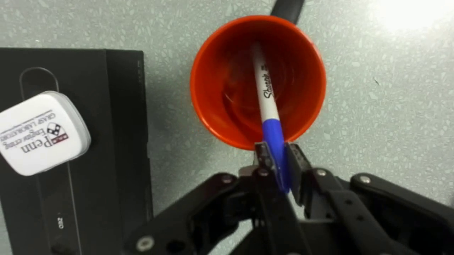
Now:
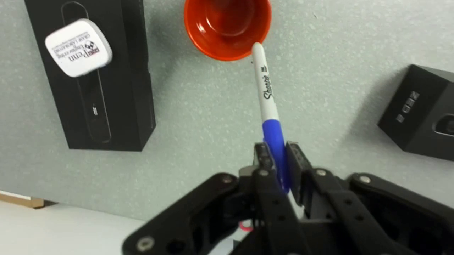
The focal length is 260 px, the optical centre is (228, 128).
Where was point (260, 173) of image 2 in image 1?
on the gripper
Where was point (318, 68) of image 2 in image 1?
[383, 150]
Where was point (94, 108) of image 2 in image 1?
[60, 219]
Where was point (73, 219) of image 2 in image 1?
out of view
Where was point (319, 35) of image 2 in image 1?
[383, 107]
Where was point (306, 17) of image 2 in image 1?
[365, 84]
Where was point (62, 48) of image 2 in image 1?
[12, 134]
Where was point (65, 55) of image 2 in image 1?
[16, 144]
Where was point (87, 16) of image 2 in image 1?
[57, 87]
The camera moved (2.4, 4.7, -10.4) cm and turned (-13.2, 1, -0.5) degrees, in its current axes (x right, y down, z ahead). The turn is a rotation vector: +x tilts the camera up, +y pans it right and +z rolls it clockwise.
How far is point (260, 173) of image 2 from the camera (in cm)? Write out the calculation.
Match in image 1: it moves with the camera, so can't triangulate
Estimated depth ≈ 12.7 cm
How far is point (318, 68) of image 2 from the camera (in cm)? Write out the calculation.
Match in image 1: (383, 150)
Lens distortion: small
Without the rotation = (383, 150) rotated by (13.2, -1, 0.5) degrees = (378, 91)
Shift in x = 378 − 318 = 60 px
Pixels from centre = 378 − 228 = 150 px
Depth = (focal length × move right − pixels from centre × move ahead) ÷ shift = (260 × 2.4 − 150 × (-10.4)) ÷ 60 = (624 − (-1560)) ÷ 60 = 2184 ÷ 60 = 36.4 cm
